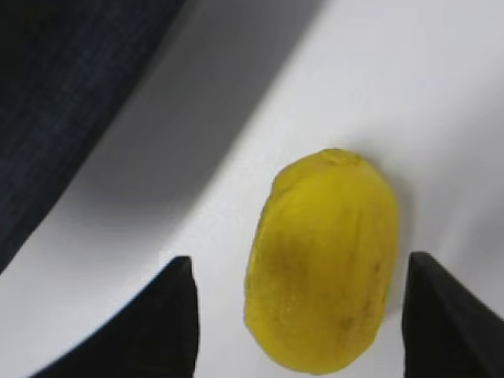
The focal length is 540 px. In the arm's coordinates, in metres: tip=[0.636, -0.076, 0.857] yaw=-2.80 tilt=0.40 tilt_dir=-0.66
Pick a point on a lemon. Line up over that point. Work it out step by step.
Lemon: pixel (321, 258)
Going straight down, the gripper lands at: (318, 258)
Offset right in the image ≈ 0.001 m
Offset up in the image ≈ 0.000 m
Image right, in the arm's axes = (cos(yaw), sin(yaw)) = (cos(-2.80), sin(-2.80)) = (-0.942, -0.335)
Image up, in the arm's axes = (-sin(yaw), cos(yaw)) = (0.335, -0.942)
Move = offset right × image right + offset up × image up = 0.001 × (-0.942, -0.335) + 0.000 × (0.335, -0.942) = (-0.001, 0.000) m
Target = tip + move = (0.636, -0.076) + (-0.001, 0.000) = (0.635, -0.076) m
Length of the move = √((-0.001)² + 0.000²) = 0.001 m
Lined up to begin with (within 0.02 m)? 0.001 < 0.02, so yes
